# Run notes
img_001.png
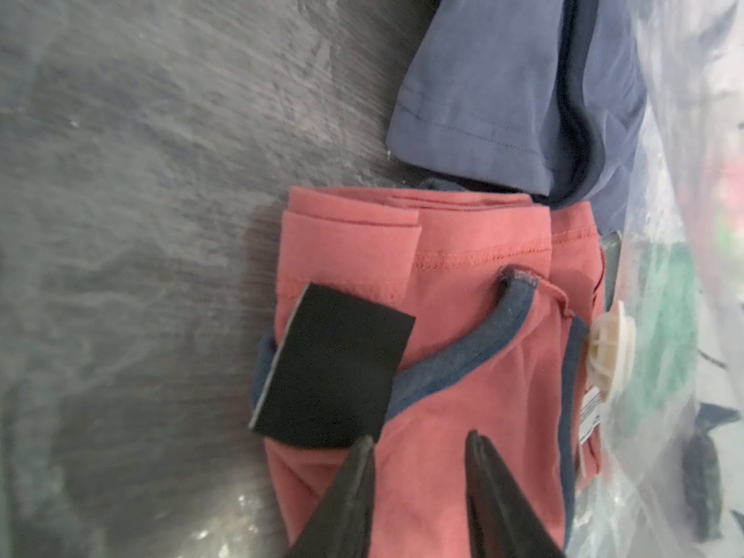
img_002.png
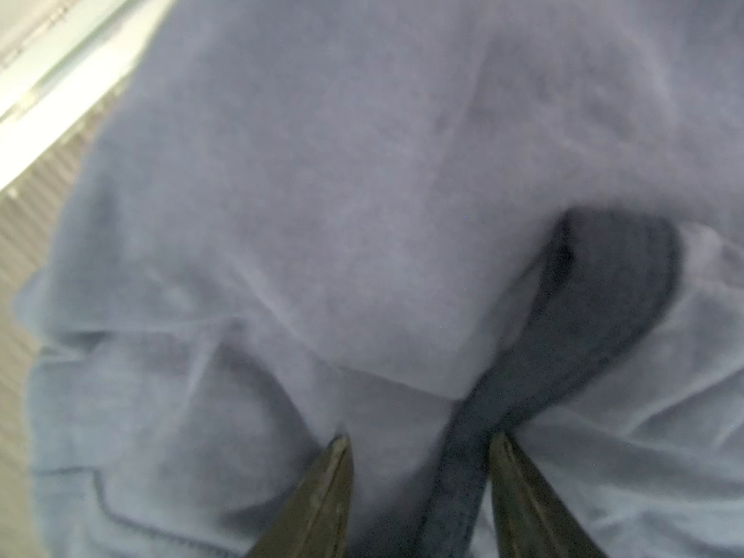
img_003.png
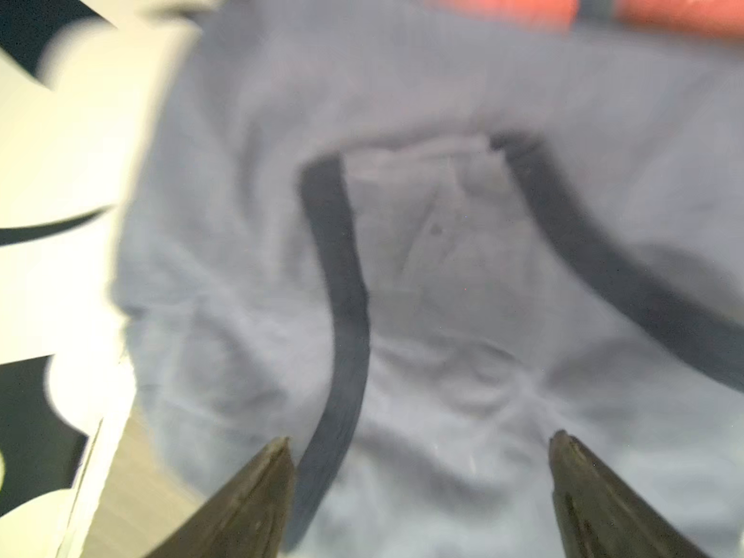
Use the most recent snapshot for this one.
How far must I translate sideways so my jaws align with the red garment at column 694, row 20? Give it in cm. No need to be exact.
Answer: 11 cm to the right
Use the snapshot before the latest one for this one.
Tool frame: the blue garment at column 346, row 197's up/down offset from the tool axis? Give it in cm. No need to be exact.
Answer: 7 cm up
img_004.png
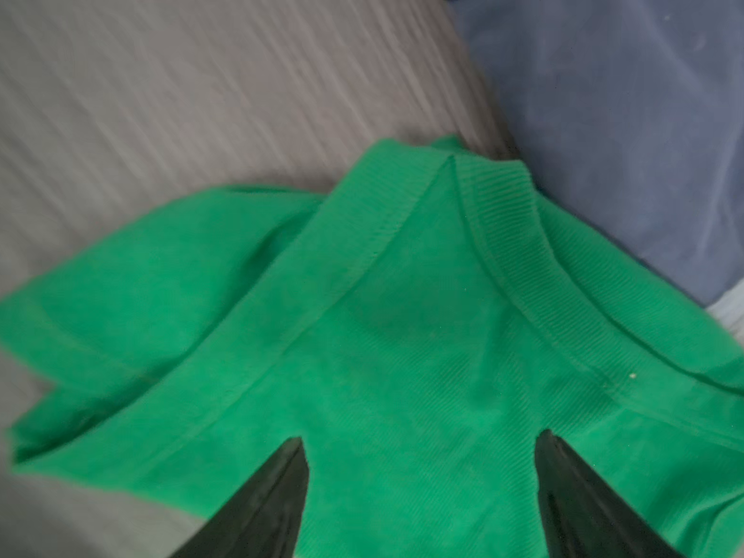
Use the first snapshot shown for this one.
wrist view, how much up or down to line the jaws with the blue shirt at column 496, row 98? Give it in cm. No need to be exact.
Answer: 9 cm up
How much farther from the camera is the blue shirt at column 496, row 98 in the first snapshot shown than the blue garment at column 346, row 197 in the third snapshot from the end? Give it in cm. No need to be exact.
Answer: 5 cm
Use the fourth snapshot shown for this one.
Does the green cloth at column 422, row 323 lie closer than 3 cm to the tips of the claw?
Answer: nope
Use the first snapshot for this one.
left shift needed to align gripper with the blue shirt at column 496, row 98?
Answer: nope
